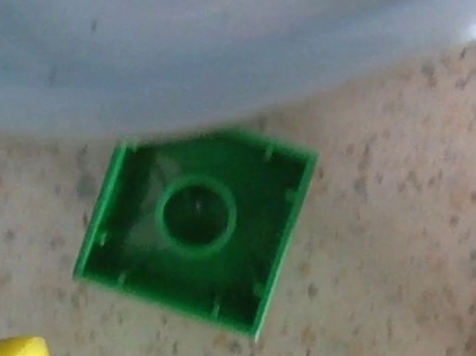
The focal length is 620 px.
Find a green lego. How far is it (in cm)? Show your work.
Position in the image: (194, 219)
Edges: (104, 185), (288, 247)
Size in pixels = √((288 - 104)² + (247 - 185)²) = 194 px
Real size ≈ 3.1 cm
Depth = focal length × real size / size in pixels = 620 × 3.1 / 194 = 9.9 cm
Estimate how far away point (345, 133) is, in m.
0.12
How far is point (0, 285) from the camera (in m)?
0.12
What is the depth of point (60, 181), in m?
0.12
